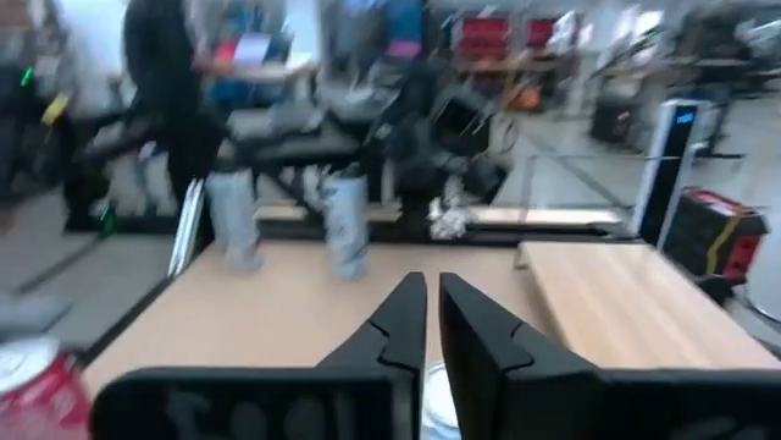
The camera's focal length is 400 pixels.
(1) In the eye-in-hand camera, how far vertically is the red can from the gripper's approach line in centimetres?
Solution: Down 14.5 centimeters.
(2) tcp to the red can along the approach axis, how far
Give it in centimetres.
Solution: 10.5 centimeters.
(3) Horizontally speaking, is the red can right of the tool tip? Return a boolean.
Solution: False
